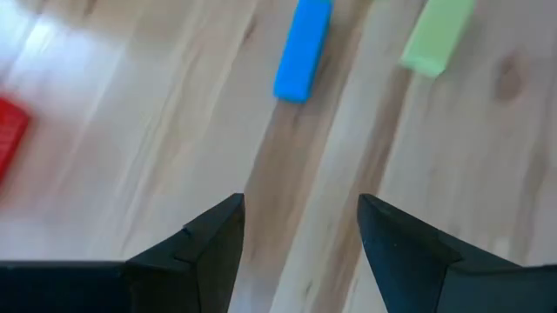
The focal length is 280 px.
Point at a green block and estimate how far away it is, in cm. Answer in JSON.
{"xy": [444, 18], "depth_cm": 19.8}
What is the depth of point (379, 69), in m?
0.210
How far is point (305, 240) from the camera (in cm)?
19.4
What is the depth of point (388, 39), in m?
0.213
